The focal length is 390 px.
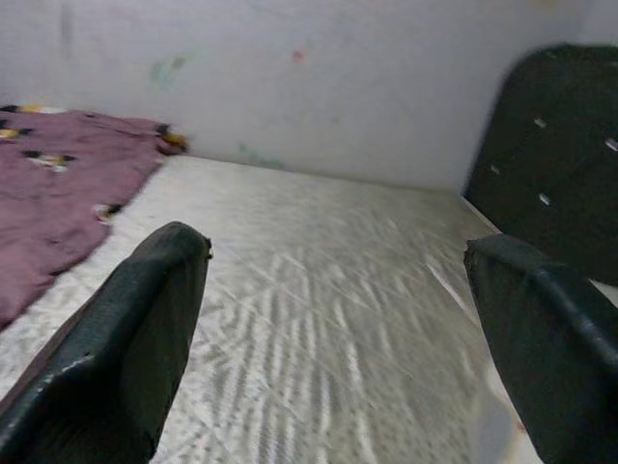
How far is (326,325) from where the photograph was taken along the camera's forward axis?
27.69 inches

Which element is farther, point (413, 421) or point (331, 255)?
point (331, 255)

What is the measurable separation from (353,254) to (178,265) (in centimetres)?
88.2

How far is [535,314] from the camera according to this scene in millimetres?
74

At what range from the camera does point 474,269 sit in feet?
0.333

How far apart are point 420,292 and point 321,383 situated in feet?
1.190

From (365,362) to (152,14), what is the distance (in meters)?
1.192

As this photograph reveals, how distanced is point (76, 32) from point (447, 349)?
137.2cm

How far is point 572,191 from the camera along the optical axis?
979 millimetres

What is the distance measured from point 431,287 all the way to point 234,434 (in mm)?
551

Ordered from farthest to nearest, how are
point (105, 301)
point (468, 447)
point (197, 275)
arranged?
point (468, 447), point (197, 275), point (105, 301)

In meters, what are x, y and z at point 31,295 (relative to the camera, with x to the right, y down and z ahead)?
(-0.443, 0.108, 0.627)

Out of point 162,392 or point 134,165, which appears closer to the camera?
point 162,392

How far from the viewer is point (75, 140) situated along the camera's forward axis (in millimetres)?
1181

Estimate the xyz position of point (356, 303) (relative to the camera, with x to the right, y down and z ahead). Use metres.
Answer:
(0.093, 0.149, 0.780)

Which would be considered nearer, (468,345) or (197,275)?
(197,275)

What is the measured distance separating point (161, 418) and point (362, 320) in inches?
26.91

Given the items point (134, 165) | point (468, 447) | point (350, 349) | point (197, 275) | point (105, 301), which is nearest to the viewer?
point (105, 301)

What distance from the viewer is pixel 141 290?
6.7cm

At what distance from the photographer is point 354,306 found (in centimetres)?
76.6

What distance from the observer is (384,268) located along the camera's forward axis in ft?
3.018

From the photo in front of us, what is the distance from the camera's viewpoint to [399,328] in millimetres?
733

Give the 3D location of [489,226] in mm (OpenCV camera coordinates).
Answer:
(569, -3, 1251)
